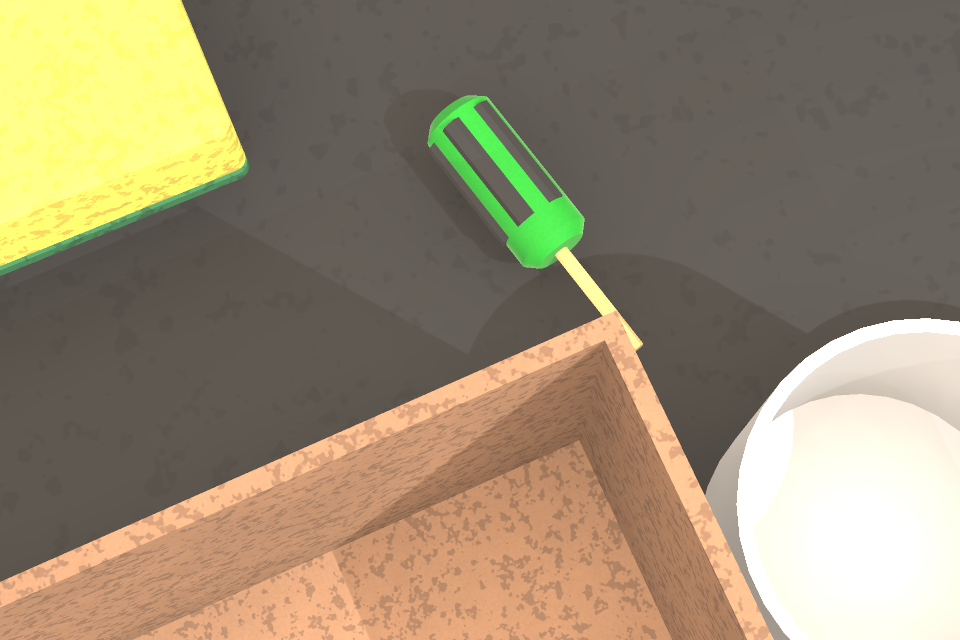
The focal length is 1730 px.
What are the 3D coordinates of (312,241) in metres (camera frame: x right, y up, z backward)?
(-0.044, 0.021, -0.455)

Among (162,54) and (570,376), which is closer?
(570,376)

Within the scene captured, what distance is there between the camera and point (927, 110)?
46.1 cm

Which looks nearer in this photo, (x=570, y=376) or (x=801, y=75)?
(x=570, y=376)

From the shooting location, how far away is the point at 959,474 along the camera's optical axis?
43.4 centimetres

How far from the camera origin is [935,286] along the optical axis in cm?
45.0

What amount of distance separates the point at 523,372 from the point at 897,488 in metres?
0.150

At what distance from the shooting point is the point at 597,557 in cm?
43.2

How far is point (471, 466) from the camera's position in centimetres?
40.2

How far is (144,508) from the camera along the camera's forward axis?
0.440m

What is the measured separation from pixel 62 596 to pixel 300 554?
0.302 ft

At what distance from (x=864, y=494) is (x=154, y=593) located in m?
0.178

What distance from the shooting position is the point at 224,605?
1.413 ft

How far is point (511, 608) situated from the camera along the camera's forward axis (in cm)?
42.9

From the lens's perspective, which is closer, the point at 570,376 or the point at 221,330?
the point at 570,376

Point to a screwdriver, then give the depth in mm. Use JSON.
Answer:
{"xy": [512, 190], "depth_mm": 435}

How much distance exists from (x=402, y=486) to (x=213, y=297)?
95mm

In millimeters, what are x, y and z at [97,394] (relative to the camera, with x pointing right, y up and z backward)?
(-99, -19, -446)
